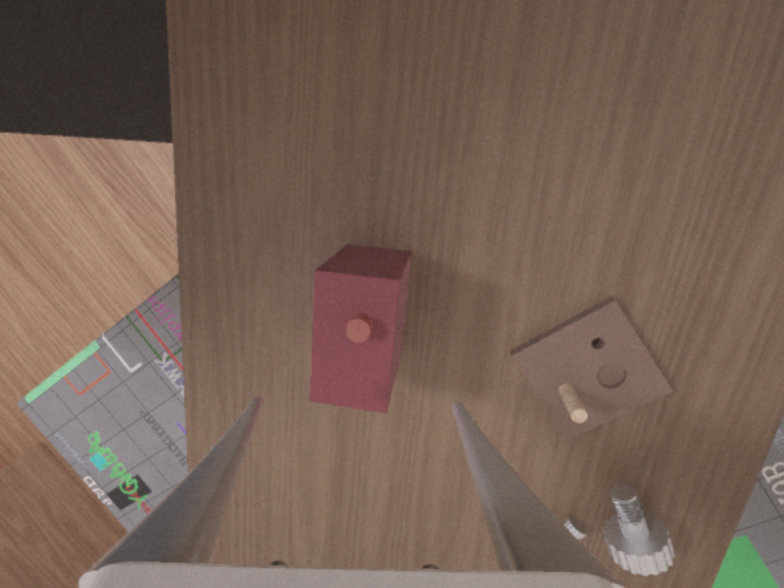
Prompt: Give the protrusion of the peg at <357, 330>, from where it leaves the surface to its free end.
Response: 0.4 inches

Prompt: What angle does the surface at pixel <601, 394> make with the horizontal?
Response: 1°

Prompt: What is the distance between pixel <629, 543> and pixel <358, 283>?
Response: 9.9 inches

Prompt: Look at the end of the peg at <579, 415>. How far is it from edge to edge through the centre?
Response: 0.3 inches

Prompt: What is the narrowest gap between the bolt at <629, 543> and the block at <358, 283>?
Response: 6.4 inches

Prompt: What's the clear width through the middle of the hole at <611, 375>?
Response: 0.7 inches

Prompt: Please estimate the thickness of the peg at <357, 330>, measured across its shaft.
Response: 0.5 inches

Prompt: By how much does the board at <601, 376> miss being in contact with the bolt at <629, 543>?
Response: 1.7 inches

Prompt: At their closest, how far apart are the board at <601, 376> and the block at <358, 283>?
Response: 2.8 inches

